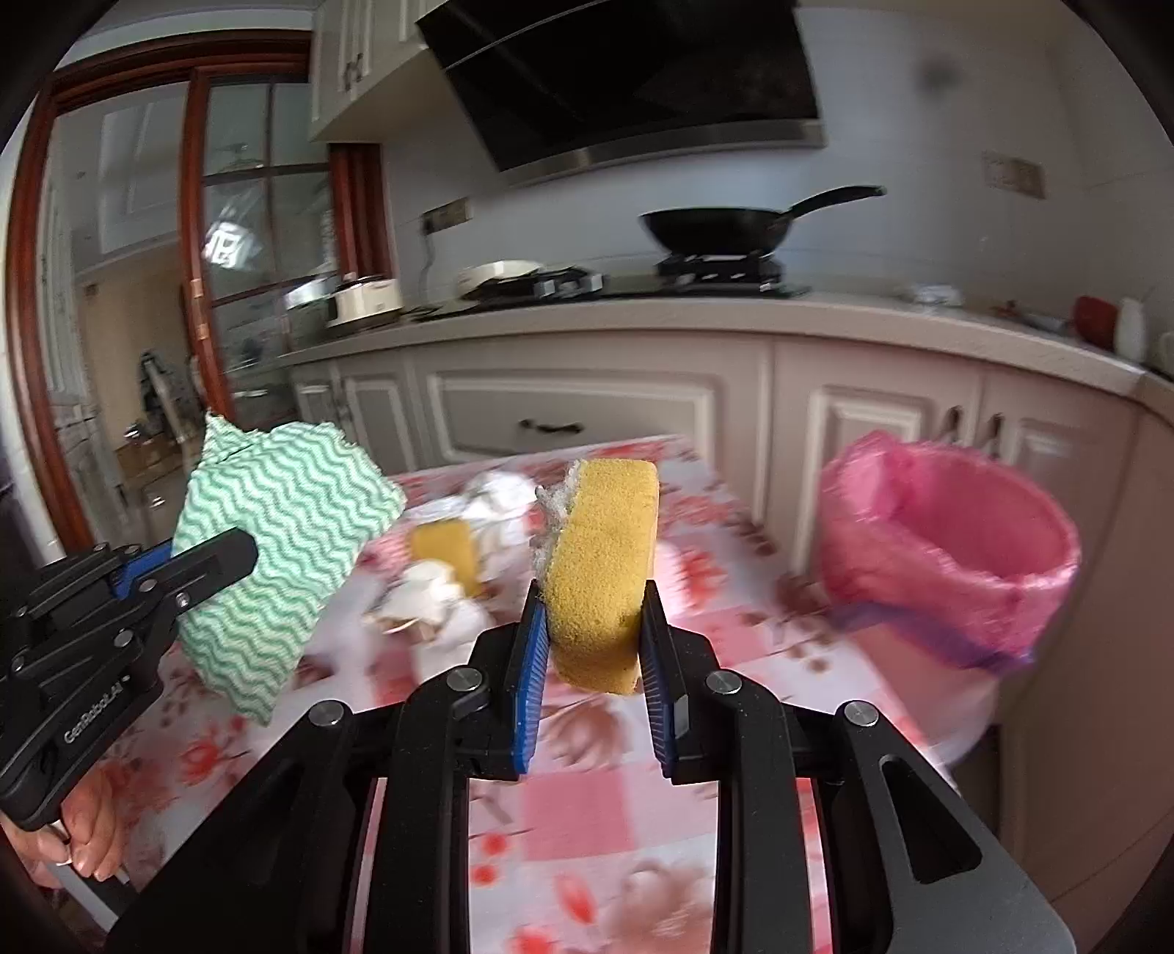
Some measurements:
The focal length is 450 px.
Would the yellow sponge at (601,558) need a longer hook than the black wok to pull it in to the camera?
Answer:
no
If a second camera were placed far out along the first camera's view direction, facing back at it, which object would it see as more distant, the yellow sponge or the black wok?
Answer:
the yellow sponge
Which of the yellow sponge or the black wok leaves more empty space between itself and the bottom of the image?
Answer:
the black wok
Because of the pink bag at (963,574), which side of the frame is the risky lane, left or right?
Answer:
right
